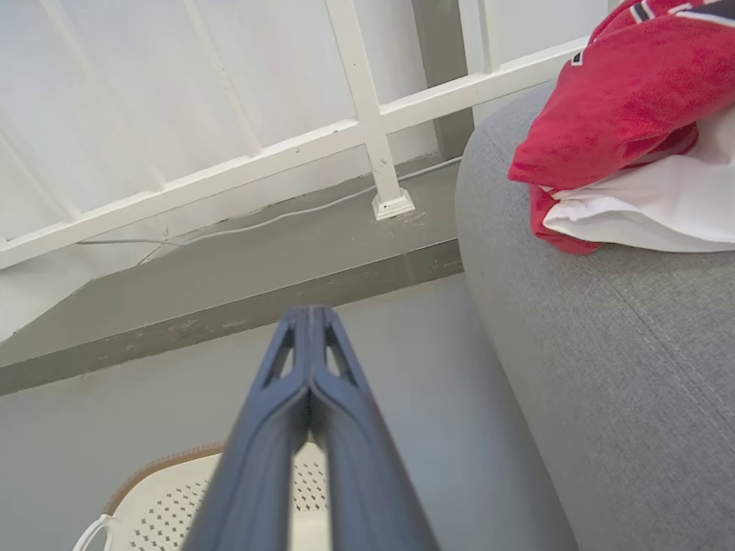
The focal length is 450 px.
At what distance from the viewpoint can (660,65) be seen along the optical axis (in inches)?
9.11

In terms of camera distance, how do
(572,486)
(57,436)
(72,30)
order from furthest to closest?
(57,436), (72,30), (572,486)

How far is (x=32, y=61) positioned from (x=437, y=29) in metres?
0.817

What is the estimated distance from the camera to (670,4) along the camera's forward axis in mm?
235

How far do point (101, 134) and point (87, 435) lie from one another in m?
0.652

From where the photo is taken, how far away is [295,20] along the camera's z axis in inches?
33.96

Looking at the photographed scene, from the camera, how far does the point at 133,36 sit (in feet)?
2.718

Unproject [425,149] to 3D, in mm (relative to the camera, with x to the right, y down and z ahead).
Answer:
(132, -290, 1062)

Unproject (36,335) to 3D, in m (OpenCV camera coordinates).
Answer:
(-0.714, 0.132, 0.863)

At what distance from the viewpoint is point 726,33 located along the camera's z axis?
210mm

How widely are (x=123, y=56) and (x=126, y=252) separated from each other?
437mm

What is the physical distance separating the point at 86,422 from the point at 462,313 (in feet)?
2.233

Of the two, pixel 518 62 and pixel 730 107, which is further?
pixel 518 62

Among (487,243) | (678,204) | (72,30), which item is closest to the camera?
(678,204)

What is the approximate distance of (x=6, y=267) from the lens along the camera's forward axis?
0.852 meters

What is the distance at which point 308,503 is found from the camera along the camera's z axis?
0.499m

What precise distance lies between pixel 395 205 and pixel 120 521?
651mm

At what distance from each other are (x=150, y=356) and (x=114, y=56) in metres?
0.620

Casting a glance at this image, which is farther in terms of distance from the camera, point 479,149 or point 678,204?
point 479,149

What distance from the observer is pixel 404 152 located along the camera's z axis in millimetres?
1061

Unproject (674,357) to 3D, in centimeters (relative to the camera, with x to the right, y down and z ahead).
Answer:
(14.9, 4.0, 23.9)

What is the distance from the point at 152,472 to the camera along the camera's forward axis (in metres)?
0.456

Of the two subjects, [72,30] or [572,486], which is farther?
[72,30]
